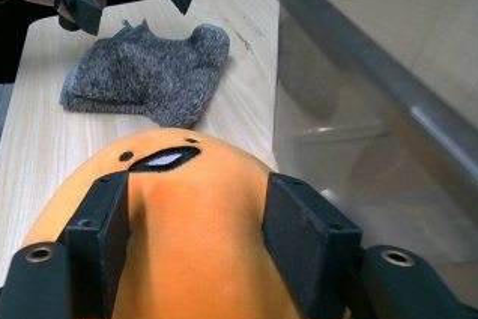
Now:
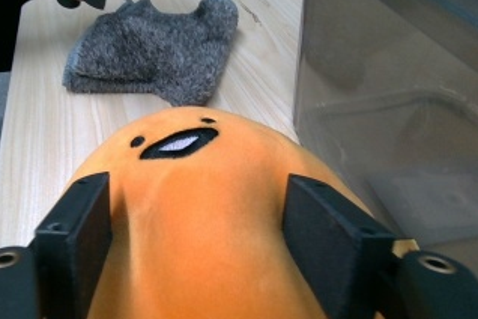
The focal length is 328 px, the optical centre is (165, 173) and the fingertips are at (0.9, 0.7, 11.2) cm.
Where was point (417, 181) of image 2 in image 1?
[385, 210]
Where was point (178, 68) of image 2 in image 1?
[167, 93]
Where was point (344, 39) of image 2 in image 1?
[319, 72]
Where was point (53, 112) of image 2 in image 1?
[49, 128]
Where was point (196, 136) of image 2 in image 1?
[180, 153]
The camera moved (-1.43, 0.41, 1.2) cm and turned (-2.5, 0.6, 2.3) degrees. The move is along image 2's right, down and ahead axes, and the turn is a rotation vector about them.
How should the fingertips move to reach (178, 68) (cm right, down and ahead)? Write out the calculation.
Same point in image 1: (167, 93)
Lens distortion: small
Corrected for the turn = (167, 93) rotated by (2.5, -0.6, -2.3) degrees = (160, 78)
Parallax in x = 160 − 178 = -18 px
Pixels from centre = 160 − 165 = -5 px
Depth = (focal length × move right − pixels from centre × move ahead) / parallax = (328 × (-1.43) − (-5) × 1.2) / (-18) = (-469.04 − (-6)) / (-18) = -463.04 / (-18) = 25.7 cm
Right of the camera = (x − centre x) × depth / focal length = (178 − 165) × 25.7 / 328 = 1.0 cm
Down from the camera = (y − centre y) × depth / focal length = (68 − 173) × 25.7 / 328 = -8.2 cm
From the fingertips = (right, down, depth) − fingertips = (1.0, -8.2, 25.7) − (0.9, 0.7, 11.2) = (0.1, -8.9, 14.5) cm
Is that point where the fingertips would close? no
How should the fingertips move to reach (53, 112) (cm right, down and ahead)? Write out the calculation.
Same point in image 1: (49, 128)
Lens distortion: small
Corrected for the turn = (49, 128) rotated by (2.5, -0.6, -2.3) degrees = (42, 118)
Parallax in x = 42 − 53 = -11 px
Pixels from centre = 42 − 165 = -123 px
Depth = (focal length × move right − pixels from centre × move ahead) / parallax = (328 × (-1.43) − (-123) × 1.2) / (-11) = (-469.04 − (-147.6)) / (-11) = -321.44 / (-11) = 29.2 cm
Right of the camera = (x − centre x) × depth / focal length = (53 − 165) × 29.2 / 328 = -10.0 cm
Down from the camera = (y − centre y) × depth / focal length = (112 − 173) × 29.2 / 328 = -5.4 cm
From the fingertips = (right, down, depth) − fingertips = (-10.0, -5.4, 29.2) − (0.9, 0.7, 11.2) = (-10.9, -6.1, 18.0) cm
Is that point where the fingertips would close? no
